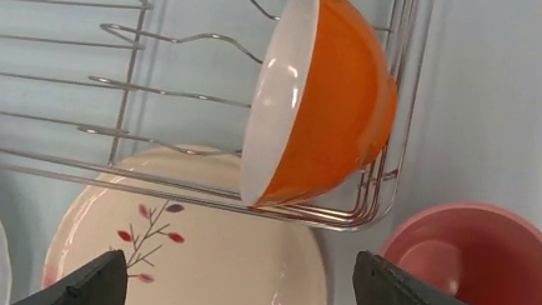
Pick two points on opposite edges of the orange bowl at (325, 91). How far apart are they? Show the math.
Physical span ~ 9.3 cm
Edges: (299, 202), (350, 3)
Apparent span = sqrt((350 - 299)**2 + (202 - 3)**2) = 205 px
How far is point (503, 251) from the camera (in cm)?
23.6
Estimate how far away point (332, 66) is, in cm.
20.1
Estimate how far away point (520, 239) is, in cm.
21.0
